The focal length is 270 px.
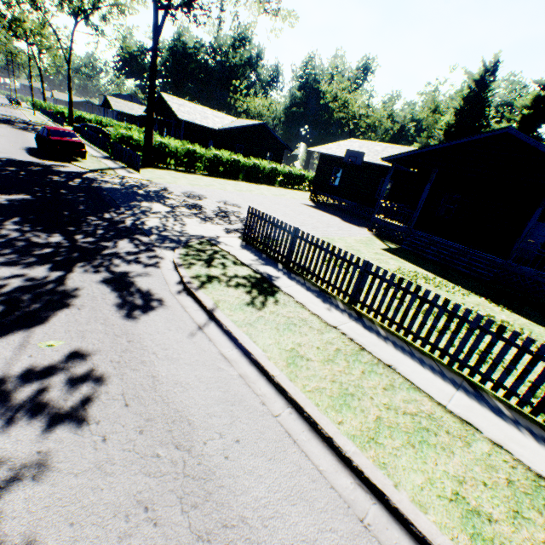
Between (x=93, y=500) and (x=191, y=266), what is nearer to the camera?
(x=93, y=500)

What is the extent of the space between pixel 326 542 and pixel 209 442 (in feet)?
4.76

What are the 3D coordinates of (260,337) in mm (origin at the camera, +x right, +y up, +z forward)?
(-220, -1159, 4848)

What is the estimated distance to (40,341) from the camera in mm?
3803

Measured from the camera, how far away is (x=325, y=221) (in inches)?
711

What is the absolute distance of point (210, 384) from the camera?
3811mm

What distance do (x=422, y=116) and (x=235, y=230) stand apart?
266ft

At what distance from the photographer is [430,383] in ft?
15.7

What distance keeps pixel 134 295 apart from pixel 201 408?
290cm

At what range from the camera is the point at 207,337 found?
4703mm

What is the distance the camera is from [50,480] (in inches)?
95.5

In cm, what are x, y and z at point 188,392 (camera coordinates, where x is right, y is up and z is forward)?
(-111, -159, 360)

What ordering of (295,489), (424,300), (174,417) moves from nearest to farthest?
(295,489)
(174,417)
(424,300)

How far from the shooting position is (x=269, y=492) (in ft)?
9.02

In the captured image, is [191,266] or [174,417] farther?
[191,266]

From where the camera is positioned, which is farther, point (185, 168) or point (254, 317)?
point (185, 168)

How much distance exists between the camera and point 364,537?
8.49ft

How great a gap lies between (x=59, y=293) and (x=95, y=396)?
256 cm

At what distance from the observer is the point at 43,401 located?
3.05m

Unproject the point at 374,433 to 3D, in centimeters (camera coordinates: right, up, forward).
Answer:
(133, -210, 356)

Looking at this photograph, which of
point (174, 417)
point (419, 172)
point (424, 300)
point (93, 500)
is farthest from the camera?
point (419, 172)

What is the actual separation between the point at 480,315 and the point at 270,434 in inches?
174

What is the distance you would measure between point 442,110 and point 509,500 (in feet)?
278
